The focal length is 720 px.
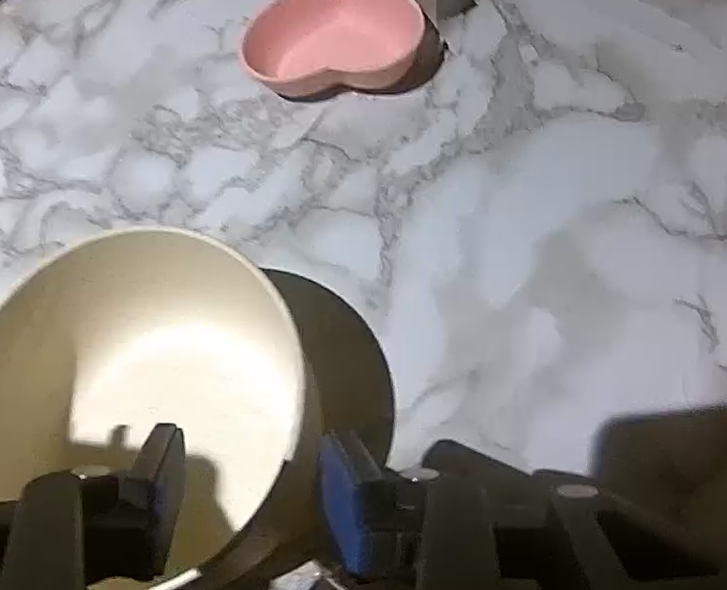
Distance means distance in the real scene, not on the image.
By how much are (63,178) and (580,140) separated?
22.3cm

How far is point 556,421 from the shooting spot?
0.230m

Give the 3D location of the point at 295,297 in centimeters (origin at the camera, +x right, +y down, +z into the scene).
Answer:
(-2.4, 0.1, 26.3)

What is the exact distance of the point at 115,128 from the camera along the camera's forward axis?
31.4 cm

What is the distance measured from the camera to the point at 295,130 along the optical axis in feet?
0.967

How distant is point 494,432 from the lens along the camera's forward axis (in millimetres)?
231

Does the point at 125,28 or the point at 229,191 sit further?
the point at 125,28

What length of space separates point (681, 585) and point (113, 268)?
0.174 m

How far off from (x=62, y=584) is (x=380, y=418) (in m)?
0.179

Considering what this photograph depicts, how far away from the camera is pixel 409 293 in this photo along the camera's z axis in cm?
25.6

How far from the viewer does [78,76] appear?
1.094 ft

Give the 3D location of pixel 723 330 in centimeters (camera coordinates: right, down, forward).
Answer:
(12.6, 1.3, 23.2)

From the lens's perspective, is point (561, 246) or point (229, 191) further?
point (229, 191)

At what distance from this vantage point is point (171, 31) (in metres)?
0.335

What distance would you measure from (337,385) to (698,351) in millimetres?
125

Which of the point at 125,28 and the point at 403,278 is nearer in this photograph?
the point at 403,278

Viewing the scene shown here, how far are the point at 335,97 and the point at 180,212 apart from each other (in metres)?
0.081

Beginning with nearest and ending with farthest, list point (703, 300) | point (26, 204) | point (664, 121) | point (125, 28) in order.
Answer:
point (703, 300)
point (664, 121)
point (26, 204)
point (125, 28)

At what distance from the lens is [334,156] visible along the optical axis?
0.286m

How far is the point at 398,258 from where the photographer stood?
263 millimetres

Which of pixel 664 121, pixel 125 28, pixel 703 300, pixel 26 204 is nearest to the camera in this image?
pixel 703 300

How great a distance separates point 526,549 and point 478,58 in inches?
9.80

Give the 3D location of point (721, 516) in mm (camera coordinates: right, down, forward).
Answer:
(117, 70, 207)
